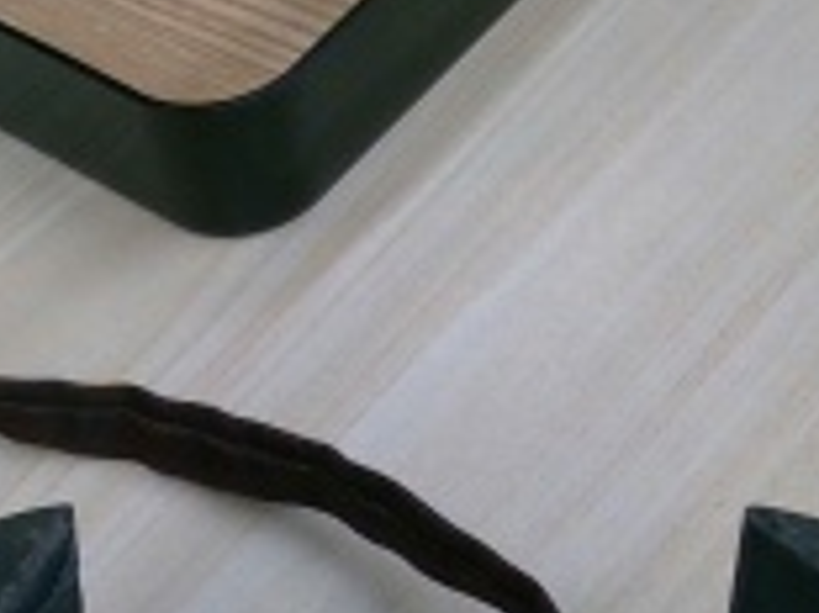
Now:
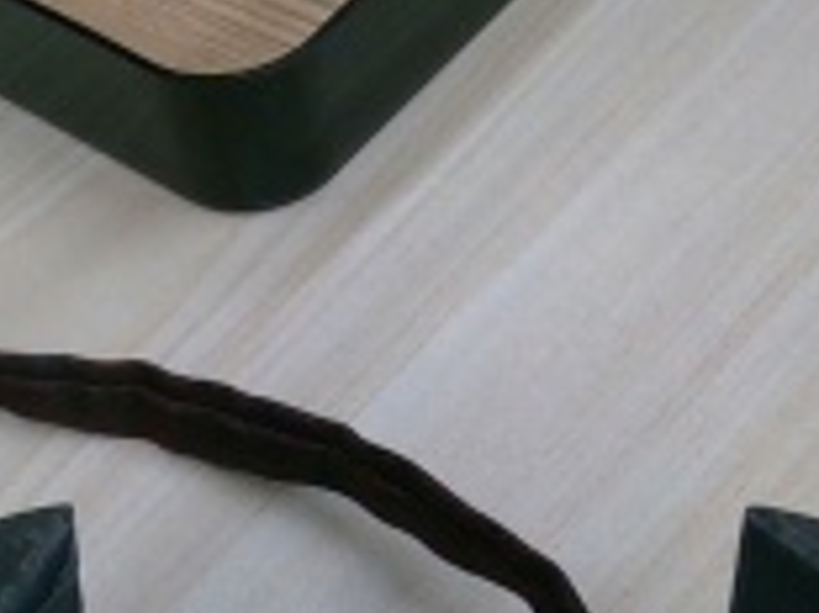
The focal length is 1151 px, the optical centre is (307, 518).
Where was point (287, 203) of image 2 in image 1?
[271, 228]
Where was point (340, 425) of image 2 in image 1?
[326, 446]
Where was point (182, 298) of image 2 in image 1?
[170, 321]
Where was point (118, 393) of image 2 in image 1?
[108, 416]
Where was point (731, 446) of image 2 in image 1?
[710, 461]
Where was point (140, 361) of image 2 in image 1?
[128, 385]
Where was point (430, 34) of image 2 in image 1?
[412, 60]
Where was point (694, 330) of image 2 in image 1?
[673, 347]
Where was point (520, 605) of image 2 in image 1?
out of view
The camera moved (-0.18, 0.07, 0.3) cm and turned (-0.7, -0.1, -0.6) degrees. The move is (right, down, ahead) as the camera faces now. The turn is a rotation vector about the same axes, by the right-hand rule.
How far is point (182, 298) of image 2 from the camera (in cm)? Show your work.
Match in image 1: (170, 321)
Lens distortion: small
Without the rotation = (170, 321) rotated by (0.7, 0.1, 0.6) degrees = (174, 305)
Disparity in x = 174 − 182 = -8 px, too small to triangulate
Depth ≈ 19.7 cm
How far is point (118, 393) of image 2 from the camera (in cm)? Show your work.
Match in image 1: (108, 416)
Lens distortion: small
Without the rotation = (108, 416) rotated by (0.7, 0.1, 0.6) degrees = (111, 400)
Disparity in x = 111 − 118 = -7 px, too small to triangulate
Depth ≈ 18.3 cm
